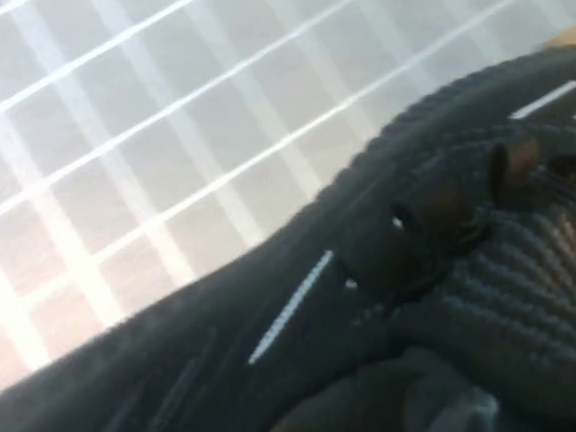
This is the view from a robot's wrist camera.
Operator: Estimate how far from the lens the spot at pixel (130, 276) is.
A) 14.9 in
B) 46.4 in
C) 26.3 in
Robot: A) 14.9 in
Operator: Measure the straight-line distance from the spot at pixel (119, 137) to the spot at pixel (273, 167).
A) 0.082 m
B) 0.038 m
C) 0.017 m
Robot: A) 0.082 m
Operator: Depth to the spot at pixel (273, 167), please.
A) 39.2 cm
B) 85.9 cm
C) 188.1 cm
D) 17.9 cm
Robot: A) 39.2 cm
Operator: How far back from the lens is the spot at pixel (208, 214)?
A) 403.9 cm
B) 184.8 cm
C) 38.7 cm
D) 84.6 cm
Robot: C) 38.7 cm
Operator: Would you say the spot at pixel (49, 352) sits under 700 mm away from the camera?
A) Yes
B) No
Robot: A) Yes
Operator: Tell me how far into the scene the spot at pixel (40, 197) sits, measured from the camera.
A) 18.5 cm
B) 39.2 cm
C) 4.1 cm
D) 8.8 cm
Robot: B) 39.2 cm
